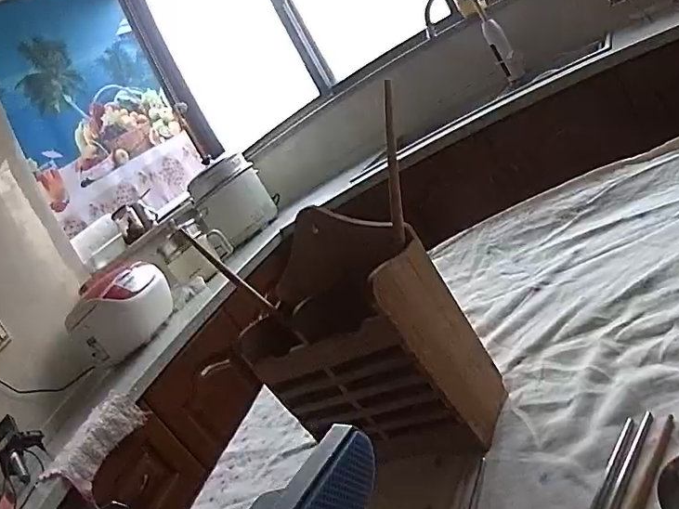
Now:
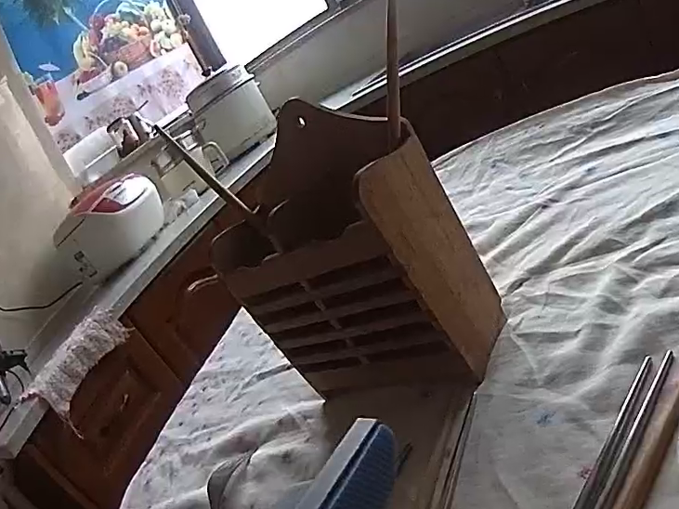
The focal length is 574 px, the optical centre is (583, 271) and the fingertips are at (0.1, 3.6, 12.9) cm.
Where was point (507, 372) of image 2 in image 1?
[511, 440]
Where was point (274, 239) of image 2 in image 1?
[299, 333]
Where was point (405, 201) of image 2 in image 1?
[414, 297]
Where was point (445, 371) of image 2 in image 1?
[456, 442]
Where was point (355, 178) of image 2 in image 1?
[369, 280]
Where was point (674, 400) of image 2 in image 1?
[653, 454]
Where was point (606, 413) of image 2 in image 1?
[596, 469]
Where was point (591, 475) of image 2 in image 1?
out of view
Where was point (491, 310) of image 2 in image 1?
[494, 387]
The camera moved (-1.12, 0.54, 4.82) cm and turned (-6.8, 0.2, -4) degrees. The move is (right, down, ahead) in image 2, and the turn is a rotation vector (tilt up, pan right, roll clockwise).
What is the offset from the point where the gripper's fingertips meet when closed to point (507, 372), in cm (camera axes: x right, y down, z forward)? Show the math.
Match in image 1: (511, 440)
Lens distortion: small
Corrected for the turn = (511, 440) rotated by (6.8, -0.2, 4) degrees = (502, 363)
Parallax in y = 363 - 372 = -9 px, too small to triangulate
Depth by eye: about 32.3 cm
Right of the camera = (x - centre x) * depth / focal length = (507 - 583) * 32.3 / 574 = -4.3 cm
Down from the camera = (y - centre y) * depth / focal length = (372 - 271) * 32.3 / 574 = 5.7 cm
Offset = (right, down, depth) - fingertips = (-4.3, 5.7, 32.3) - (0.1, 3.6, 12.9) = (-4.4, 2.1, 19.4) cm
Is that point where the fingertips would close? no
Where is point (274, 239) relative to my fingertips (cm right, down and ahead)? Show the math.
Match in image 1: (299, 333)
Lens distortion: too large to triangulate
Depth by eye: about 28.7 cm
Right of the camera: about -17.3 cm
Down from the camera: about -1.8 cm
Offset = (right, down, depth) - fingertips = (-17.3, -1.8, 28.7) - (0.1, 3.6, 12.9) = (-17.4, -5.4, 15.8) cm
Is that point where the fingertips would close? no
